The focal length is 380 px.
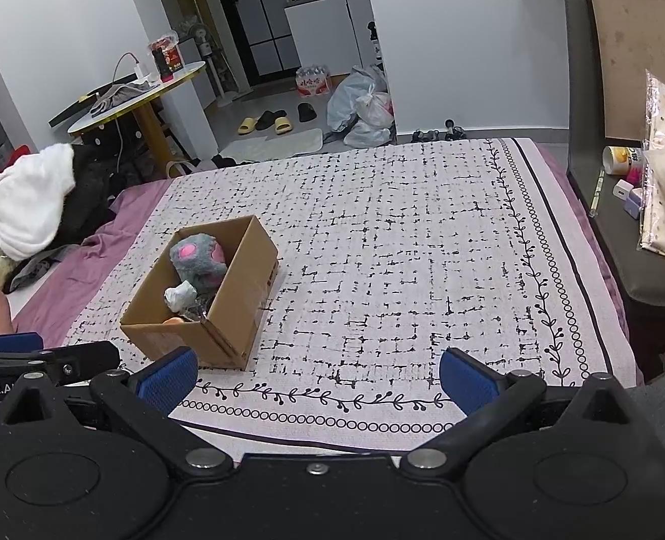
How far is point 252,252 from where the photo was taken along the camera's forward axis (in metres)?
0.488

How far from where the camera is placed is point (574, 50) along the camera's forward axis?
0.565 metres

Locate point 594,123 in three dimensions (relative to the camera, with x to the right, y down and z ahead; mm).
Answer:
(563, -305, 616)

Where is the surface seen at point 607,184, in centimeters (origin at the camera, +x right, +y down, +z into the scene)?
(54.6, -16.3, 58.5)

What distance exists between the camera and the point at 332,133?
1964mm

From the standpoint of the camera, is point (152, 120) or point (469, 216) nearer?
point (469, 216)

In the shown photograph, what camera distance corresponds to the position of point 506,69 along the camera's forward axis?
4.401 feet

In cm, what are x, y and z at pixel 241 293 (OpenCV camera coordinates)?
(-11.0, 2.9, 45.0)

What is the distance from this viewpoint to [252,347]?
1.538ft

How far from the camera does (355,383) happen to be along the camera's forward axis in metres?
0.411

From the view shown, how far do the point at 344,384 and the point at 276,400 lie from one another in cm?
8.0

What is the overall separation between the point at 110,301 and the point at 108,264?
0.517 ft

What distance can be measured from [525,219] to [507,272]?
0.404ft

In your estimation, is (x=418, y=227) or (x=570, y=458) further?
(x=418, y=227)

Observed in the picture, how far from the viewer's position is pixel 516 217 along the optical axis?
0.543 m

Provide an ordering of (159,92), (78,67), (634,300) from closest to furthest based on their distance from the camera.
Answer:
1. (634,300)
2. (159,92)
3. (78,67)

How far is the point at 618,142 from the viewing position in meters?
0.598

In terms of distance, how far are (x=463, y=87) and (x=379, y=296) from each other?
137.3 cm

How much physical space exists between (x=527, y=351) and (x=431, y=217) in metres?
0.287

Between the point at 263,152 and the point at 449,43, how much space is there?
1.145 metres

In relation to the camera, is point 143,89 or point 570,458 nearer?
point 570,458

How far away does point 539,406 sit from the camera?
0.078m

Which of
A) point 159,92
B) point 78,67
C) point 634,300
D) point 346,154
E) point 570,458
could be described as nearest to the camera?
point 570,458
